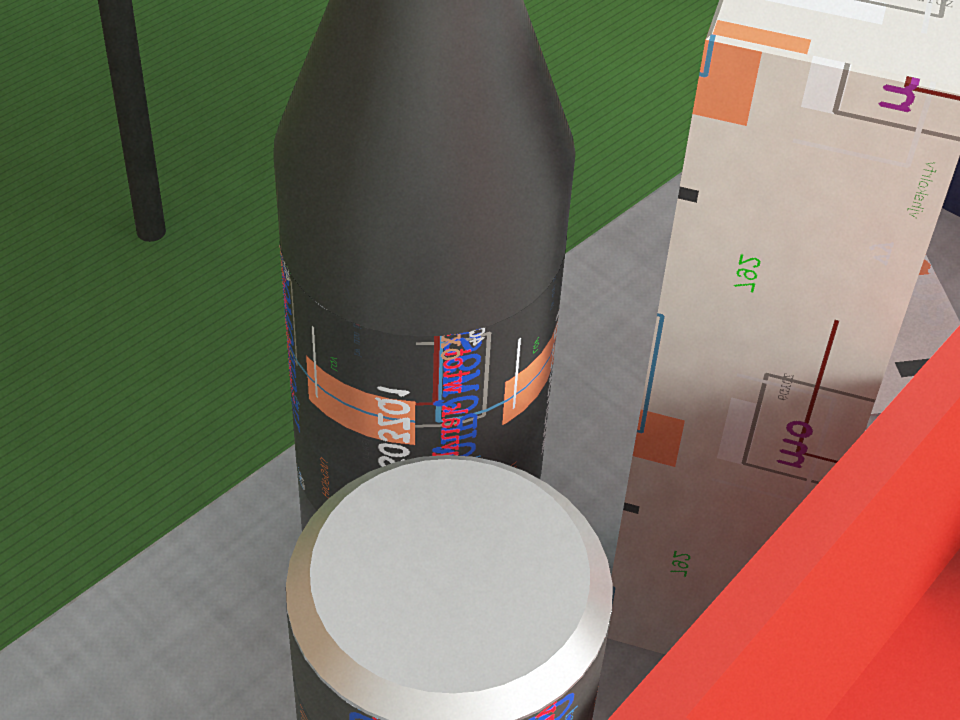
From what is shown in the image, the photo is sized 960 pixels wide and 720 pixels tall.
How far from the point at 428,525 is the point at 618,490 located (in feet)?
0.592

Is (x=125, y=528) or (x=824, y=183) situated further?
(x=125, y=528)

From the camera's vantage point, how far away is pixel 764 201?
0.950 ft

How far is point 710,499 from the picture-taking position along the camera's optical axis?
0.355 metres

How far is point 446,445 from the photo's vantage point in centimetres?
34.5

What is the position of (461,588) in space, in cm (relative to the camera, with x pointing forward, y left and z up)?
(25.7, 0.3, -3.6)

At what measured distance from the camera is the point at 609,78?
1.738m

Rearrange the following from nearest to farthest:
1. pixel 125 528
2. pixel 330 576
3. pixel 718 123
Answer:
pixel 330 576
pixel 718 123
pixel 125 528

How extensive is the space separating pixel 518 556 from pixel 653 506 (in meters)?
0.107

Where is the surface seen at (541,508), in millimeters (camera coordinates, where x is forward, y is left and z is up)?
(268, -10, -25)

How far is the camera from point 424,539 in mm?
263

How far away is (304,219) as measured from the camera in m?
0.309

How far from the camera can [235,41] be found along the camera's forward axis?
175.6 cm

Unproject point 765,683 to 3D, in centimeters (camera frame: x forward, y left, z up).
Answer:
(30.0, -5.3, -6.0)

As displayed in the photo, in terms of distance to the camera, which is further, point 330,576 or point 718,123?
point 718,123

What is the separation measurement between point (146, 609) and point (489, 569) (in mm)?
174

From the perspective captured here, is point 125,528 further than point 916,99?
Yes

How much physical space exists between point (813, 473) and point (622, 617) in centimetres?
8.0

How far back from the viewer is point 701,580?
1.238ft

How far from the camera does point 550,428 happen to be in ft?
1.484

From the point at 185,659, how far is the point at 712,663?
0.575 feet

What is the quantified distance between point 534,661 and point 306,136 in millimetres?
111

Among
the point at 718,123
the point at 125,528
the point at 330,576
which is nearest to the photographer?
the point at 330,576
